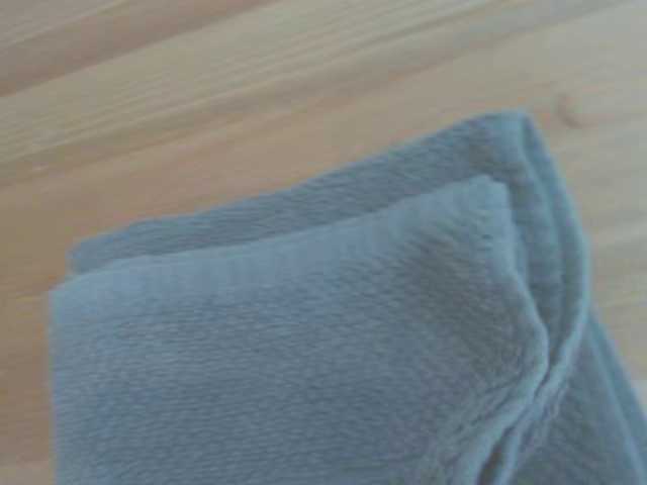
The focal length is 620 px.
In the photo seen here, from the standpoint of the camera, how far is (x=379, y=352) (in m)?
0.216

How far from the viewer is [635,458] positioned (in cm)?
20.6

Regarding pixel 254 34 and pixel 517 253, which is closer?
pixel 517 253

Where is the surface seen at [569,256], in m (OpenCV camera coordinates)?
(0.090, 0.004, 0.228)

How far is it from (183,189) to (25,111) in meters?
0.120

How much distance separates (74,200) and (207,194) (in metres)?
0.074

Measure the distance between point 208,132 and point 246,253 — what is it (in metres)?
0.072

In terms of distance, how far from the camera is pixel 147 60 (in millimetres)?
330

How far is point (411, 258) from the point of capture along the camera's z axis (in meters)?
0.243

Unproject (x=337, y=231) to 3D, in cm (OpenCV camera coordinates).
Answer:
(0.6, -0.6, 25.8)

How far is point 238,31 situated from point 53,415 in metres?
0.203

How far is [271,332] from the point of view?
0.753ft

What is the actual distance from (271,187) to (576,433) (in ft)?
0.514

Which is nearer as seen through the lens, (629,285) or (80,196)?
(629,285)

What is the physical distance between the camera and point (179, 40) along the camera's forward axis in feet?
1.072

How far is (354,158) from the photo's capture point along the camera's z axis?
27.2 centimetres

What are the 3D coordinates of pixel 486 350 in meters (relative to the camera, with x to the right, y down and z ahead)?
(0.058, 0.037, 0.221)

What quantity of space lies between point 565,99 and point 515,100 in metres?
0.019

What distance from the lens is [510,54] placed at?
0.265 meters

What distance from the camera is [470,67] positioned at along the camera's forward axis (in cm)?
26.9

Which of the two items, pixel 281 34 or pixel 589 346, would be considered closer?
pixel 589 346
